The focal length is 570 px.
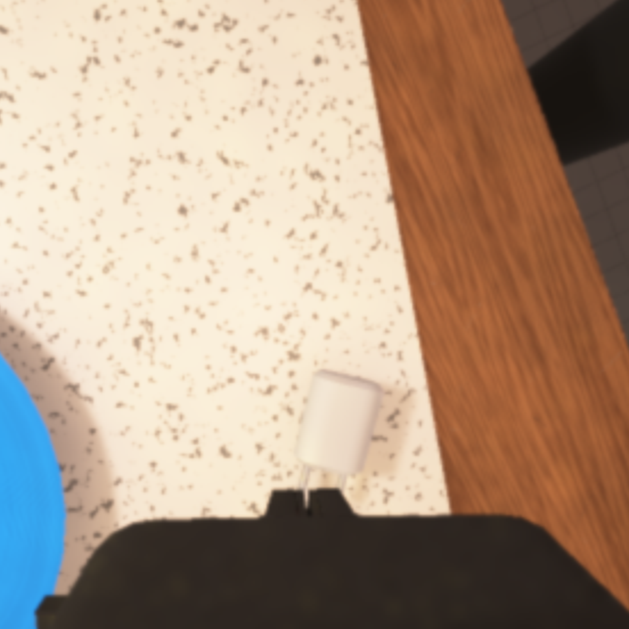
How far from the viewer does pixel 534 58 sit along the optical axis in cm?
114.8

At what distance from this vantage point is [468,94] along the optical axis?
0.978 feet

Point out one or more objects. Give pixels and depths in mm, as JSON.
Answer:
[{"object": "charger", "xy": [338, 425], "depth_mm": 270}]

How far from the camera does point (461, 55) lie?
29.7cm

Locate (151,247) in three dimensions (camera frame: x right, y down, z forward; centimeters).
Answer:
(-8.1, -3.2, 28.0)

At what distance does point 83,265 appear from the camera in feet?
0.905

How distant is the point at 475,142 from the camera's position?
0.984 feet

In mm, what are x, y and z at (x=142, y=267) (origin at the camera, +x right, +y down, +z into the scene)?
(-86, -22, 279)

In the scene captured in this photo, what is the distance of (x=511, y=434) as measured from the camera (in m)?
0.310

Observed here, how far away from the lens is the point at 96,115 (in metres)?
0.274

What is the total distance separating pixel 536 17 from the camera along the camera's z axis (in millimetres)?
1145

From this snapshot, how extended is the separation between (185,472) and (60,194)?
15.1cm
